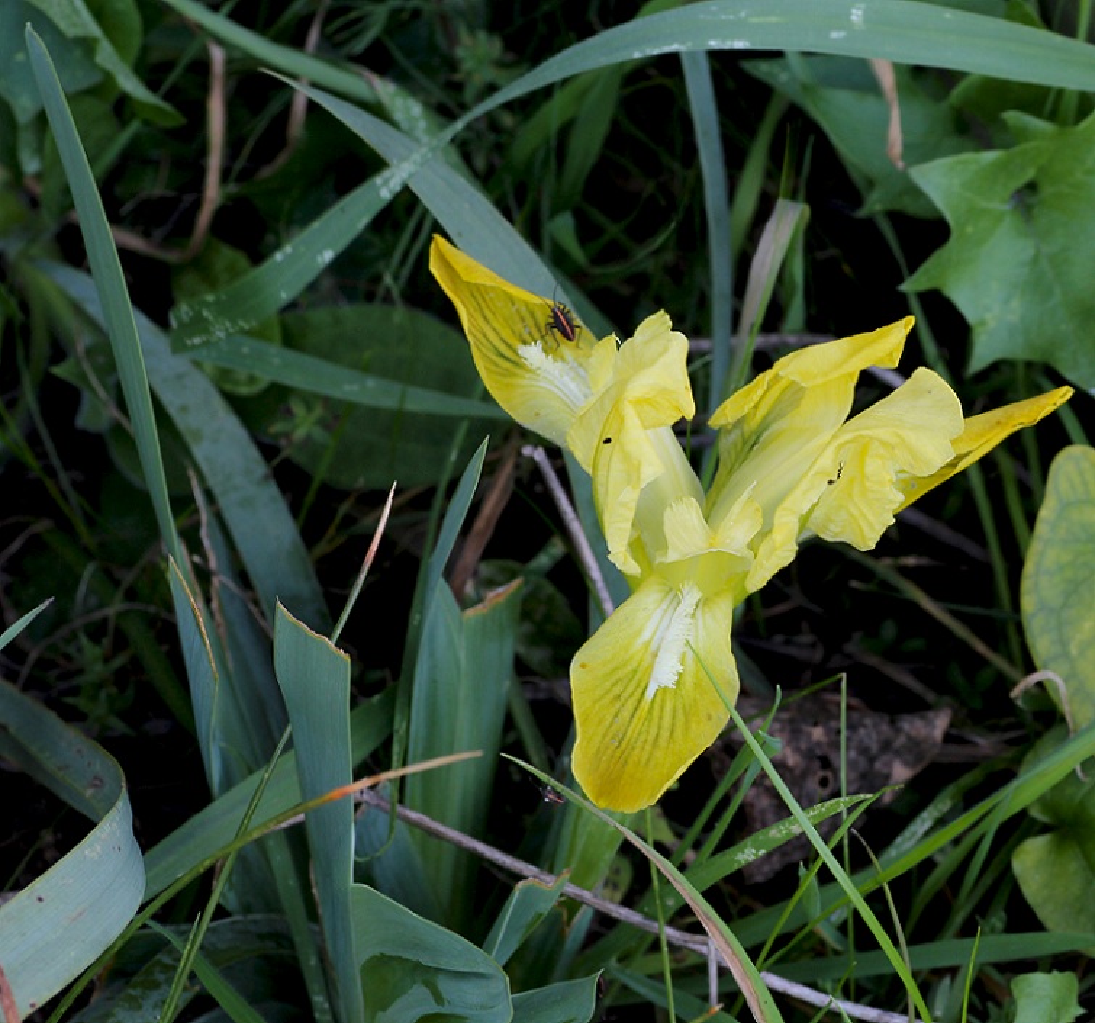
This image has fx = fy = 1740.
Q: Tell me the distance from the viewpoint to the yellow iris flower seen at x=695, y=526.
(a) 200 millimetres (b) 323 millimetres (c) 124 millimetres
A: (a) 200 millimetres
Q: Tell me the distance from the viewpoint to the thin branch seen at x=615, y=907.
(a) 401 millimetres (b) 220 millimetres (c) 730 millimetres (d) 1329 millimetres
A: (b) 220 millimetres
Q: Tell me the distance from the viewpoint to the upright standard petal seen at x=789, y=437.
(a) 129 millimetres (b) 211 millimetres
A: (b) 211 millimetres
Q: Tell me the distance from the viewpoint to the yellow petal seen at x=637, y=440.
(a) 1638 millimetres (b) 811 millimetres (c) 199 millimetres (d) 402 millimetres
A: (c) 199 millimetres
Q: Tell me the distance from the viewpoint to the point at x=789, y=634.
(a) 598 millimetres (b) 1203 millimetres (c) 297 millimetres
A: (c) 297 millimetres
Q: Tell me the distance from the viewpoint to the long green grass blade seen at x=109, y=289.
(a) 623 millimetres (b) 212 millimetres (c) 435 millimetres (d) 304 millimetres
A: (b) 212 millimetres
